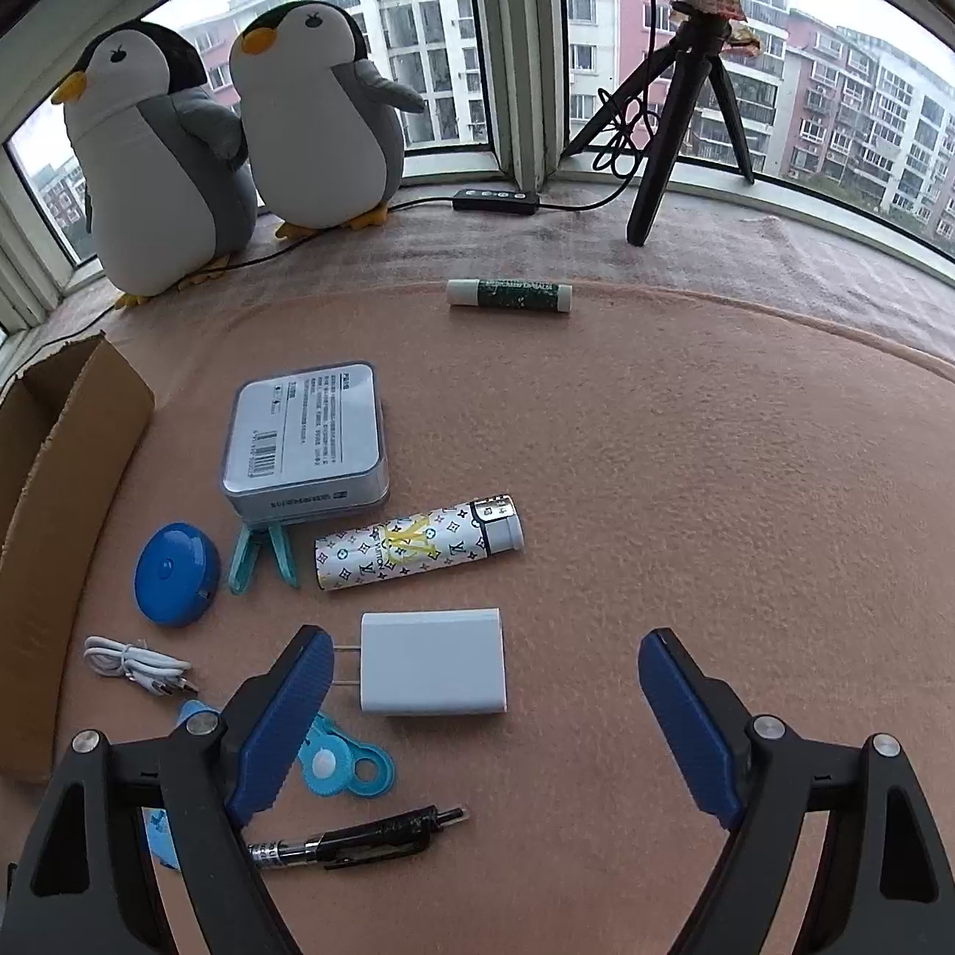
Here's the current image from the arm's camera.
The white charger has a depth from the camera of 14 centimetres.
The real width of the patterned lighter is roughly 2 centimetres.
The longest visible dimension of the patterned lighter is 8 centimetres.
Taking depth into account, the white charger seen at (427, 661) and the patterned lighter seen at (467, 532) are 5 centimetres apart.
